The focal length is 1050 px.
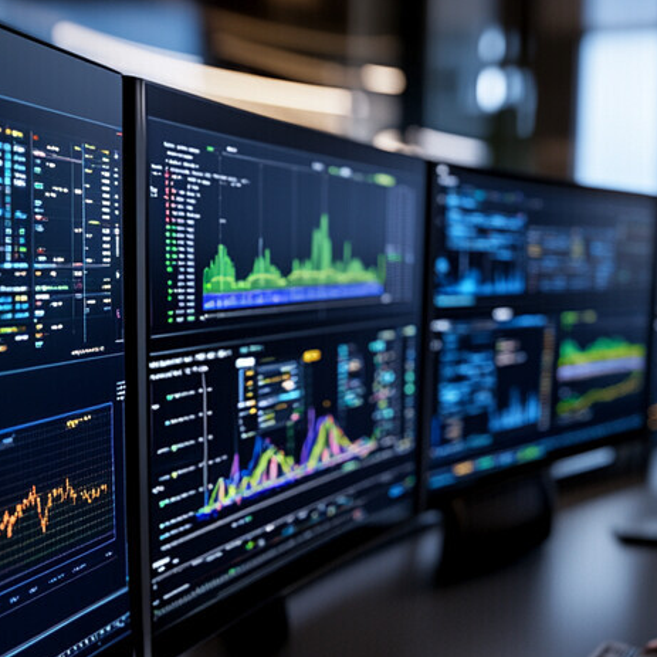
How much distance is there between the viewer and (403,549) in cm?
168

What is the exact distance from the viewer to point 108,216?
32.3 inches

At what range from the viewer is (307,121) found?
8.18ft

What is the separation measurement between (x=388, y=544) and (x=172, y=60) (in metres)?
1.03

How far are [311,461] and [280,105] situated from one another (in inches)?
55.6

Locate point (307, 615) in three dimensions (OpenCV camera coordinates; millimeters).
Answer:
(-28, 374, 1351)

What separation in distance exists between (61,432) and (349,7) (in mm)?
2136

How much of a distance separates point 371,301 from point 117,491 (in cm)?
55

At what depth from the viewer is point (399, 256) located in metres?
1.39

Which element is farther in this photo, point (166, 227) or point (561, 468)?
point (561, 468)

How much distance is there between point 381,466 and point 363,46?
1642 mm

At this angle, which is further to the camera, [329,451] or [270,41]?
[270,41]

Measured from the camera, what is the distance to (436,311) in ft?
4.86

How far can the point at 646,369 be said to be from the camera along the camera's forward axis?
2.12 metres

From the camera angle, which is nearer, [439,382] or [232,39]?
[439,382]

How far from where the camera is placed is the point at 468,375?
1.58 meters

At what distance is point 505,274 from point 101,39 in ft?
2.87

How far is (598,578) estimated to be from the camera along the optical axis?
1539 mm

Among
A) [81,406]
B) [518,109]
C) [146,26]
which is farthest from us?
[518,109]

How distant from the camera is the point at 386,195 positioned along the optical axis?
1343 mm

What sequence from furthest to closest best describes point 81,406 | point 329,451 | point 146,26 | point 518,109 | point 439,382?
point 518,109, point 146,26, point 439,382, point 329,451, point 81,406

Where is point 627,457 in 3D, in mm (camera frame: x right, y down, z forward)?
(690, 298, 2423)

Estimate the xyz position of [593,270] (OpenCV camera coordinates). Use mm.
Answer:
(479, -104, 1923)
